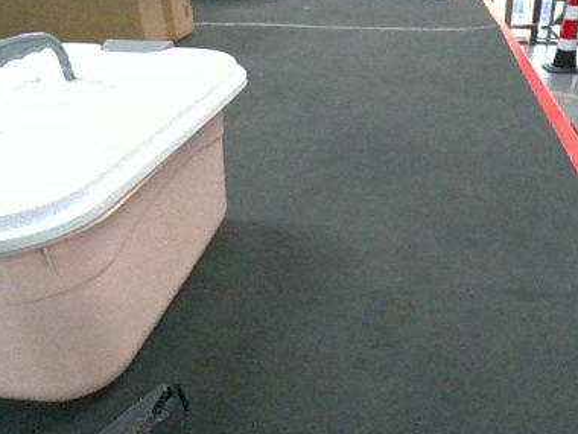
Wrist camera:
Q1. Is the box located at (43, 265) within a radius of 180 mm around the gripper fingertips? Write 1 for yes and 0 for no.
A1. 0

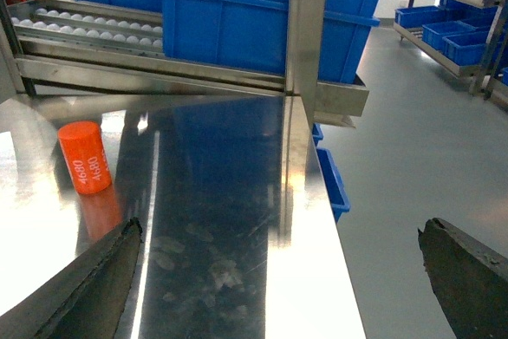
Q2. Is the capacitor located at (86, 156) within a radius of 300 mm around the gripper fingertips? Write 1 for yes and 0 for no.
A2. 0

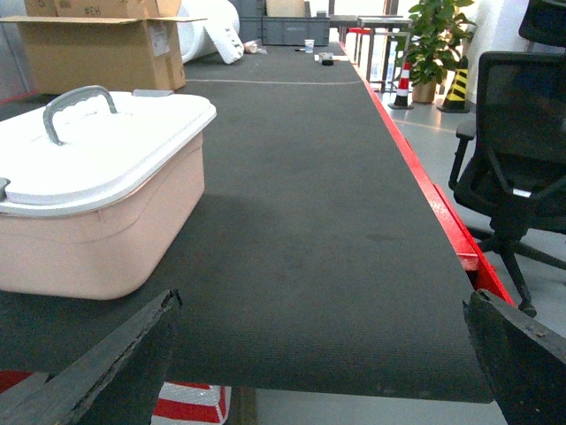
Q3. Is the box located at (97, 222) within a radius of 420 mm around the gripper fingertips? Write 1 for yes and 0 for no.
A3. 1

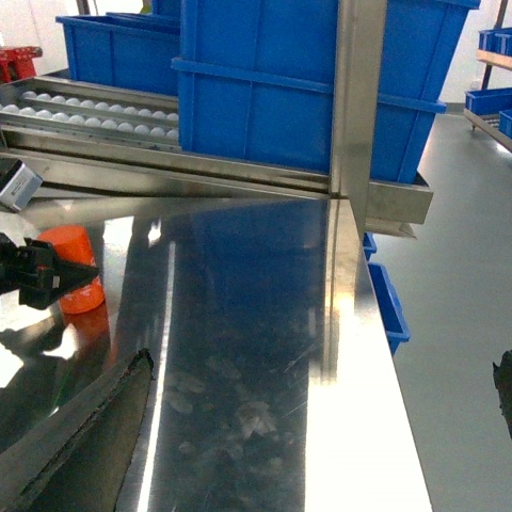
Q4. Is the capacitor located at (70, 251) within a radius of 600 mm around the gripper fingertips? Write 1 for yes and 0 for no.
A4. 1

